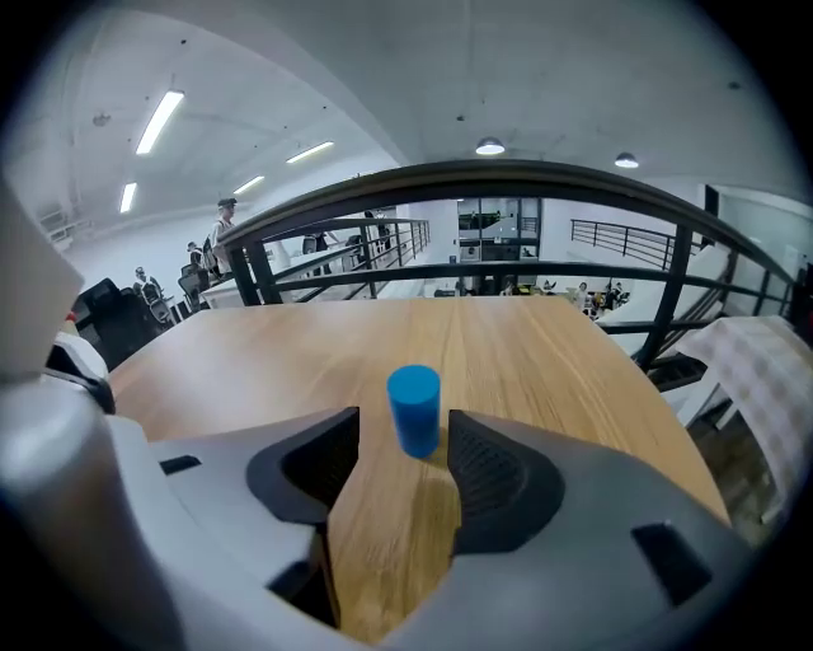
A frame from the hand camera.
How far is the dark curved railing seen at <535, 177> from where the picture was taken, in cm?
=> roughly 29.9cm
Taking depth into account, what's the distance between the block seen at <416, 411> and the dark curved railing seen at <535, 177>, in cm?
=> roughly 48.6cm
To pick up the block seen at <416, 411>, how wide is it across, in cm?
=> roughly 2.6cm
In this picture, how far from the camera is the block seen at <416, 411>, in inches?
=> roughly 3.7in
